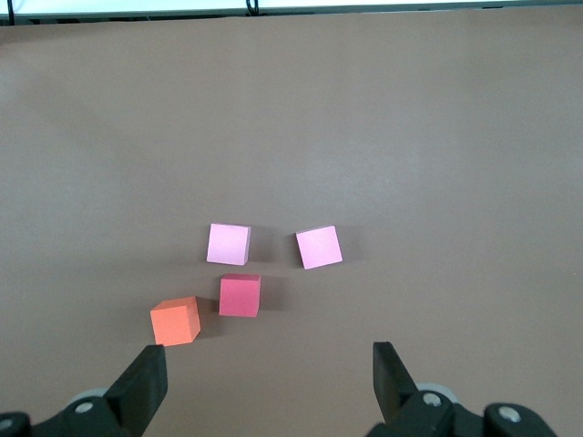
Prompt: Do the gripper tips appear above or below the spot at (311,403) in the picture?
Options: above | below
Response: above

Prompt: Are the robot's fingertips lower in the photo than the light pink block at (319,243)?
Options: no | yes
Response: yes

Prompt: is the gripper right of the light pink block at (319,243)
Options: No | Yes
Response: No

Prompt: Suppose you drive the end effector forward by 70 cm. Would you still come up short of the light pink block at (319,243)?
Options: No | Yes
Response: No

